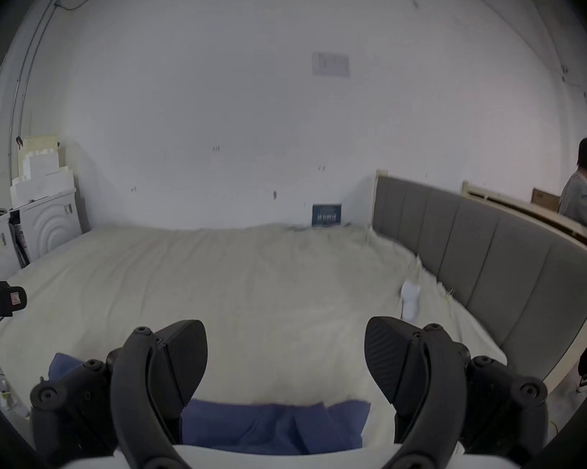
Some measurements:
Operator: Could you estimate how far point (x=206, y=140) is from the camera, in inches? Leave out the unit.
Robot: 41.0
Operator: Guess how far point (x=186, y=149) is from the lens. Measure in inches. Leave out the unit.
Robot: 41.3
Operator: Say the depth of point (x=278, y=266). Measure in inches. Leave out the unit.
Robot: 28.6
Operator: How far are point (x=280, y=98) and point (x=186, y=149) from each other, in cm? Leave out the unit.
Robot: 63.5
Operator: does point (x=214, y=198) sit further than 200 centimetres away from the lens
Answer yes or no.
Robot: No.
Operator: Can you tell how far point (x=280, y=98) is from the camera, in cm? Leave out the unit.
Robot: 98.6
